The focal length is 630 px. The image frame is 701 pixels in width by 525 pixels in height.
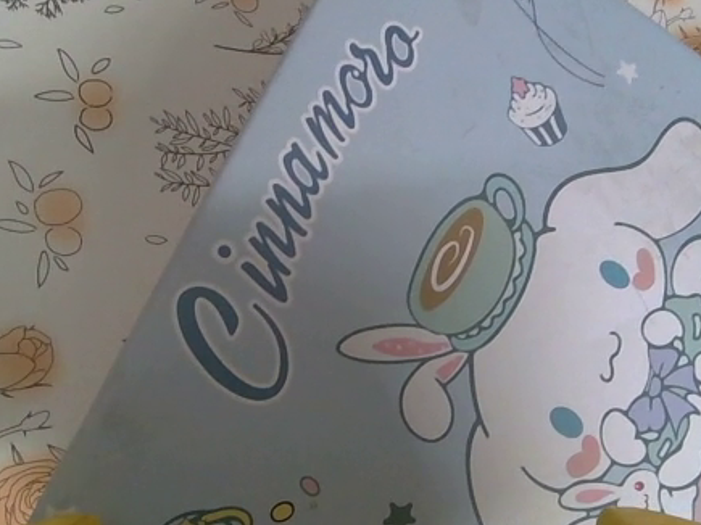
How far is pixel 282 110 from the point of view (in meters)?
0.118

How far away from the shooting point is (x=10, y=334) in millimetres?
166

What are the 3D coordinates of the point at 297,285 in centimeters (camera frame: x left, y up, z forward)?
(0.9, -0.4, 11.2)

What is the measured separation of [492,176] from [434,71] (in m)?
0.025

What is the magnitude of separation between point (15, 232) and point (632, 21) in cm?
16.9

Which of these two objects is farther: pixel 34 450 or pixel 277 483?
pixel 34 450

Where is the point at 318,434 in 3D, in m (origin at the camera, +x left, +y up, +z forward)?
(0.006, -0.030, 0.107)

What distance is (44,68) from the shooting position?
18.6 centimetres

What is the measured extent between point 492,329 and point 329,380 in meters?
0.035

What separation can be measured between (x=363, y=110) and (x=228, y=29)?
4.07 inches

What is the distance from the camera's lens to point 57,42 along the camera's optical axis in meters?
0.189

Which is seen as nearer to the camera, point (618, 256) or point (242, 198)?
point (242, 198)

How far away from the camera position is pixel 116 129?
189mm

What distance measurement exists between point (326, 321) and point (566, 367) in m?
0.052

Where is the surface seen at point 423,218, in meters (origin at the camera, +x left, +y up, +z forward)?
(-0.014, 0.008, 0.123)

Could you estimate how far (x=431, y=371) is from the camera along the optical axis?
117mm

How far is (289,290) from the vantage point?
11.1cm

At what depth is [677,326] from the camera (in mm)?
139

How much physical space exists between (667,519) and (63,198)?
167 mm

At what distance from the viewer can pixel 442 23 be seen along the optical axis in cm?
13.5

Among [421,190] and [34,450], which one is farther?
[34,450]

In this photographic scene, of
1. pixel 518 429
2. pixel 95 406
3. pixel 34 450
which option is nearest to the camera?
pixel 95 406

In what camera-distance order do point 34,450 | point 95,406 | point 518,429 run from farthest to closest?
1. point 34,450
2. point 518,429
3. point 95,406
